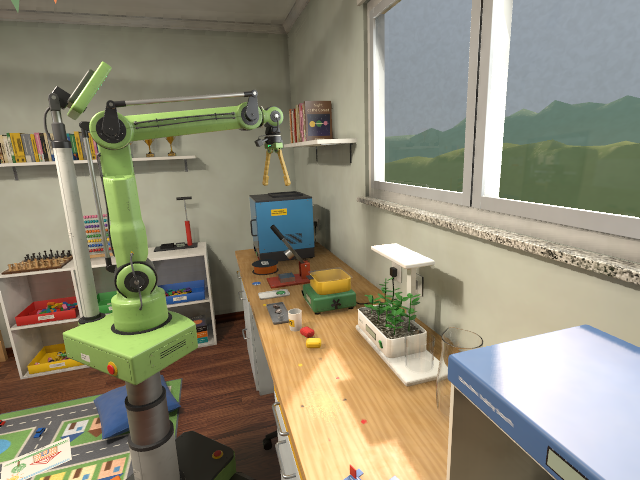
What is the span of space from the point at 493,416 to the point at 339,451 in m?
0.468

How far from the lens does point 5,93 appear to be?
265.8cm

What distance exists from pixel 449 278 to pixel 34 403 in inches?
109.02

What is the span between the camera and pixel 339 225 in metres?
2.358

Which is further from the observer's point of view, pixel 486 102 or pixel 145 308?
pixel 145 308

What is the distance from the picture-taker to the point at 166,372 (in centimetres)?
271.7

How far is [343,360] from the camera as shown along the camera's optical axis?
124.3 centimetres

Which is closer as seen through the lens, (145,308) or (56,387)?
(145,308)

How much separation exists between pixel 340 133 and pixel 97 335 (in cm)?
158.5

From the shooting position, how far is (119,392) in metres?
2.286

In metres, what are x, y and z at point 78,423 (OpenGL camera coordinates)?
(-1.459, -1.108, -2.220)

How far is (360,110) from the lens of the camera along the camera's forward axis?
1.860 metres

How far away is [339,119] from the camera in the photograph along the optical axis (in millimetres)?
2157

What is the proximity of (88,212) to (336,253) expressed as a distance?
206.9 cm

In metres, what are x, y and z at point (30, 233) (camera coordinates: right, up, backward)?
(-2.274, 0.051, -2.888)

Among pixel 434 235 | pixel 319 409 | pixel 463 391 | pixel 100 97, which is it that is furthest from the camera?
pixel 100 97

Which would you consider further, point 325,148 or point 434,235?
point 325,148

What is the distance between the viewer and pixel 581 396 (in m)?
0.502

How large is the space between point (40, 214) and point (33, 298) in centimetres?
68.6

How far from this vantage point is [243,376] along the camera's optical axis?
8.622ft

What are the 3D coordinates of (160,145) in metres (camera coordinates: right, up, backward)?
(-1.311, 0.777, -3.022)

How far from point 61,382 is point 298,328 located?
7.355ft

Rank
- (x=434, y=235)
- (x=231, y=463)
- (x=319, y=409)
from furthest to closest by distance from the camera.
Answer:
(x=231, y=463), (x=434, y=235), (x=319, y=409)
